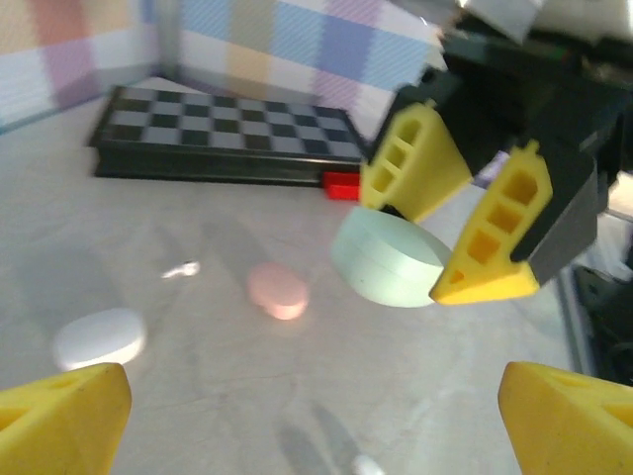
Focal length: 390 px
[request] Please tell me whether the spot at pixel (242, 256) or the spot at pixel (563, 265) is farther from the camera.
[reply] The spot at pixel (242, 256).
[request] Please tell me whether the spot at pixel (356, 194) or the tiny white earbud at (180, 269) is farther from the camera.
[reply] The spot at pixel (356, 194).
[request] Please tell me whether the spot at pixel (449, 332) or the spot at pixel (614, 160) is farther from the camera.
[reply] The spot at pixel (449, 332).
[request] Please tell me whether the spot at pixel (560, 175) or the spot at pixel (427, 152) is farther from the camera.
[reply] The spot at pixel (427, 152).
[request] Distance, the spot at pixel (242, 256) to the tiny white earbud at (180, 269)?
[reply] 0.06 m.
